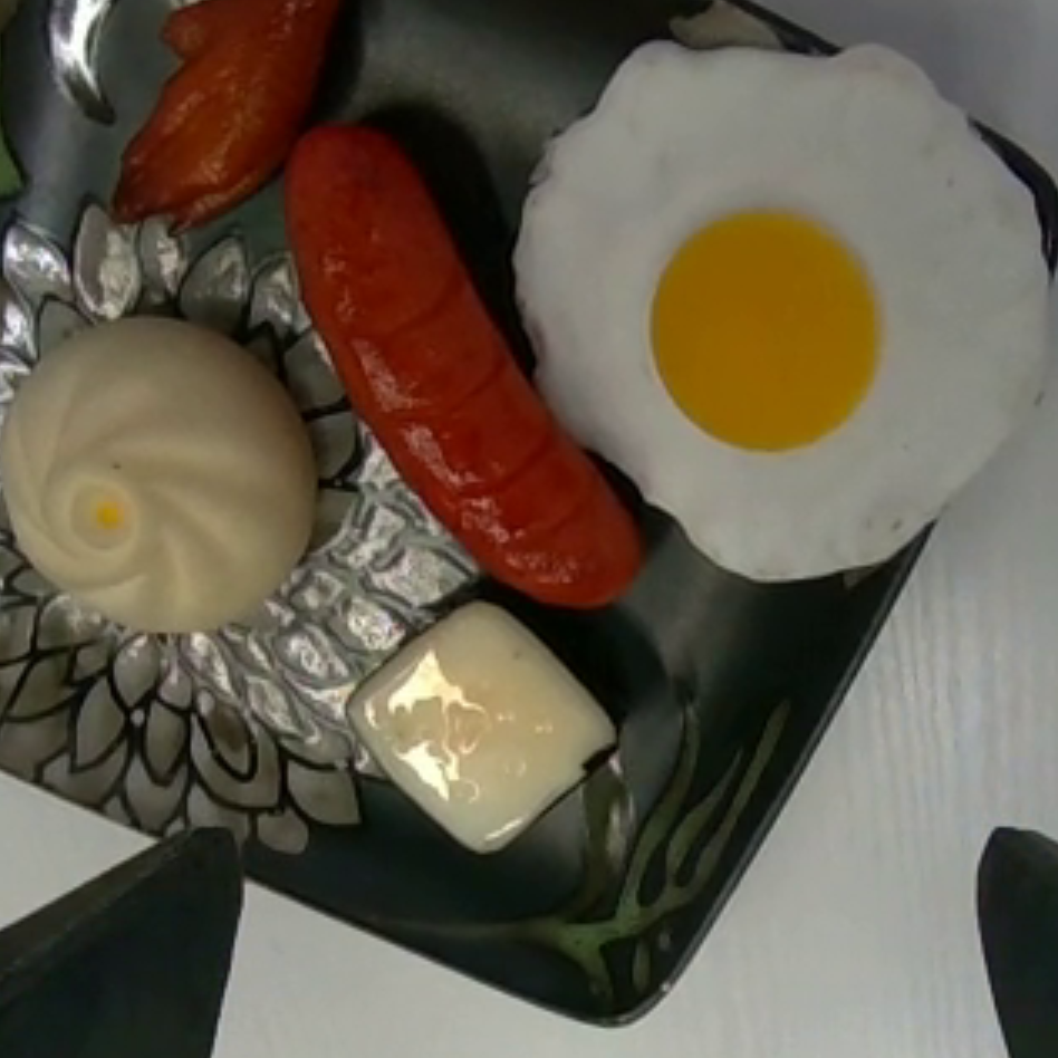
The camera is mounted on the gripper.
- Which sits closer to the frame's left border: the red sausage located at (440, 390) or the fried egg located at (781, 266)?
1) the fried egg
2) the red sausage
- 2)
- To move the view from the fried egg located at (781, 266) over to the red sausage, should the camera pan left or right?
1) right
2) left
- 2)
